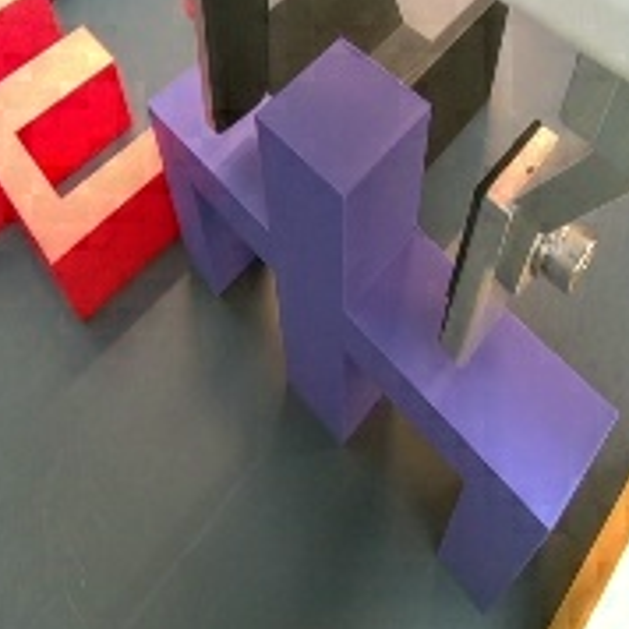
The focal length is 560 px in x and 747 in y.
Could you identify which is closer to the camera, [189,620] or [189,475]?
[189,620]

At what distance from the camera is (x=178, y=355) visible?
0.726ft

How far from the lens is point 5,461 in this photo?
20.3 centimetres

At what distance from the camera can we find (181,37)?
1.016 ft

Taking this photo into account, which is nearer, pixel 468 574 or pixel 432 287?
pixel 432 287

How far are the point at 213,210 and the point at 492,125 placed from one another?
0.146 metres

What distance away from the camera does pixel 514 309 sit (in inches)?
8.88

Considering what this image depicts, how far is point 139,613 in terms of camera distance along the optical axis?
0.590 ft

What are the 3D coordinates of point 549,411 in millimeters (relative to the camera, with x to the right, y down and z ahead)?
(56, 17, 133)

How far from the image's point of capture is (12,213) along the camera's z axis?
25.3 centimetres

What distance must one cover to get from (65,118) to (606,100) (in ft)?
0.762

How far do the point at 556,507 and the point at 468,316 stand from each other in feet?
0.122

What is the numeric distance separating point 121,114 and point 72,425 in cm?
12.4

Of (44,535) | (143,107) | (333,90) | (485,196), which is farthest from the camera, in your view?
(143,107)

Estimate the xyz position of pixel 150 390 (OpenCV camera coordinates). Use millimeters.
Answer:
(-64, 22, 215)

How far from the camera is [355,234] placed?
0.131 metres

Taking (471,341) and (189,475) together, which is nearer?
(471,341)

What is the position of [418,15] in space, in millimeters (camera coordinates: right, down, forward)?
(58, -126, 309)

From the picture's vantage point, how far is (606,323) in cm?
22.2

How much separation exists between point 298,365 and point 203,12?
0.093 m

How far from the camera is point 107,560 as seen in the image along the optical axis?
18.7 cm

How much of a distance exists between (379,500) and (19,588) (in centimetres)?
12.5

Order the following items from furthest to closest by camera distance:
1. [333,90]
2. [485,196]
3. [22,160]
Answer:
[22,160]
[333,90]
[485,196]
